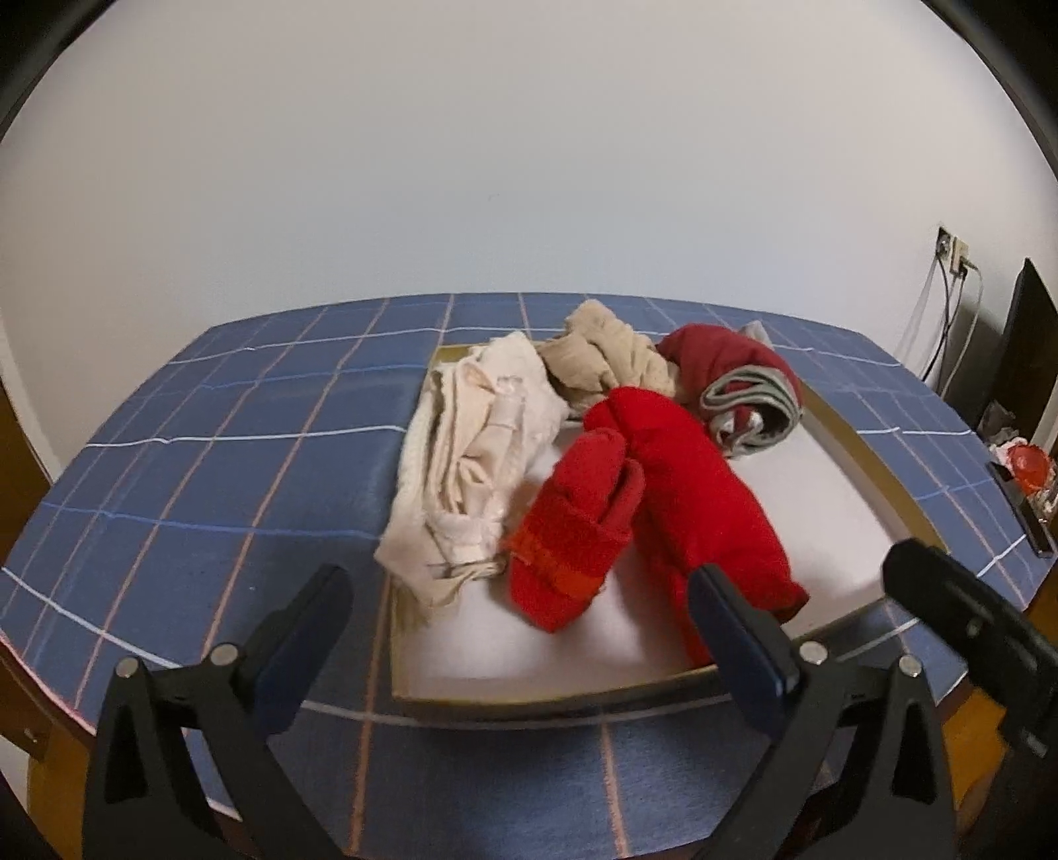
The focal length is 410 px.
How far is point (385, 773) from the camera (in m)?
0.106
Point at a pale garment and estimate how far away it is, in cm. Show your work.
Pixel: (487, 413)
Edge pixels: (404, 442), (516, 489)
Size in pixels = √((516 - 404)² + (489 - 442)²) = 121 px
Real size ≈ 5.4 cm
Depth = focal length × real size / size in pixels = 410 × 5.4 / 121 = 18.3 cm
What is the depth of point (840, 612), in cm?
15.2
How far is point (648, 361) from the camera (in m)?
0.249
